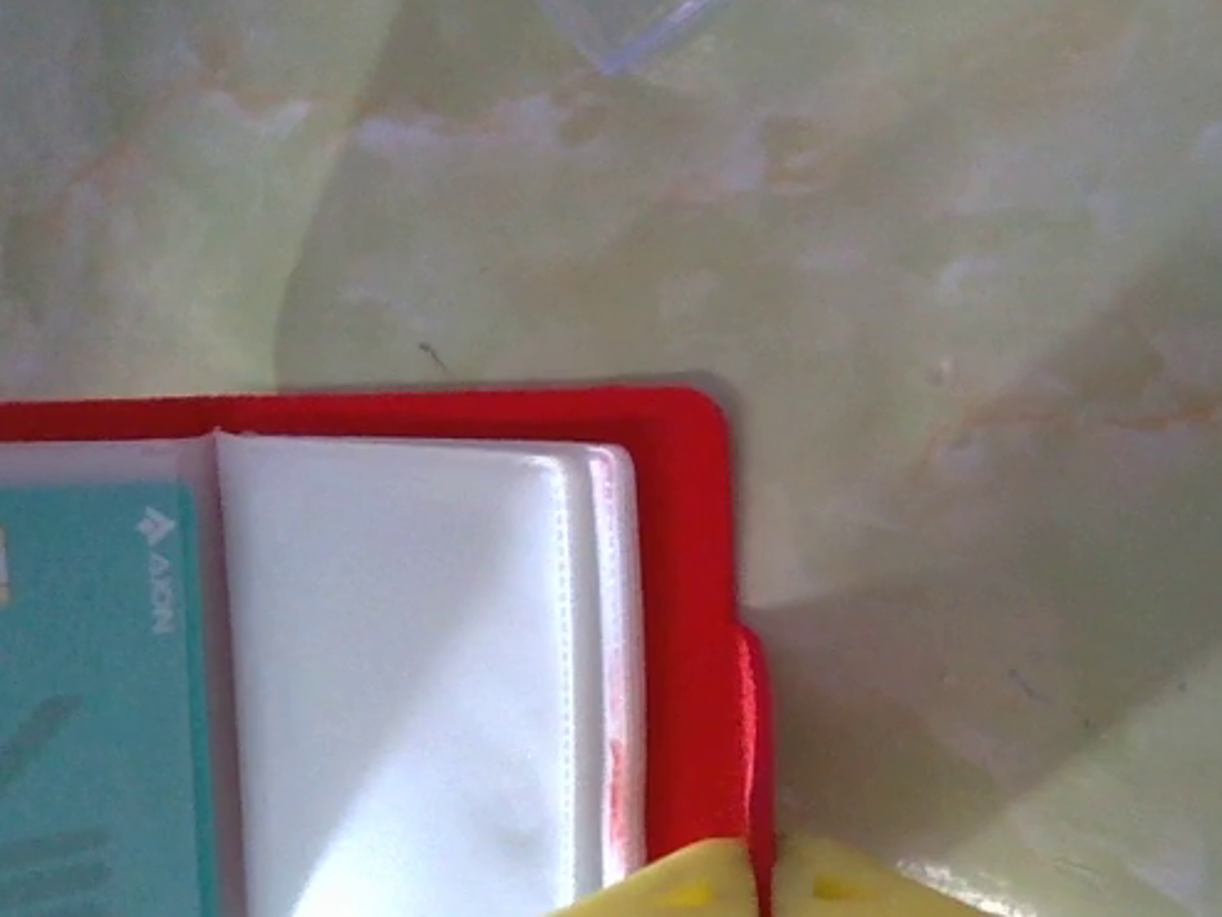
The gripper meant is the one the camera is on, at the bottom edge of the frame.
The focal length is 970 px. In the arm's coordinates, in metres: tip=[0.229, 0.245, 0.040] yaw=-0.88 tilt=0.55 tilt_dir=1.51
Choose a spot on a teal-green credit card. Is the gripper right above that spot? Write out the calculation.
Teal-green credit card: pixel (70, 734)
Going straight down, the gripper lands at: (856, 790)
Offset right in the image ≈ -0.095 m
Offset up in the image ≈ 0.008 m
Image right, in the arm's axes = (cos(yaw), sin(yaw)) = (cos(-0.88), sin(-0.88)) = (0.637, -0.771)
Image up, in the arm's axes = (-sin(yaw), cos(yaw)) = (0.771, 0.637)
Move = offset right * image right + offset up * image up = -0.095 * (0.637, -0.771) + 0.008 * (0.771, 0.637) = (-0.054, 0.078) m
Goal = tip + move = (0.229, 0.245) + (-0.054, 0.078) = (0.175, 0.323) m
Distance to move = sqrt((-0.054)^2 + 0.078^2) = 0.095 m
Lined up (within 0.02 m)? 0.095 >= 0.02, so no
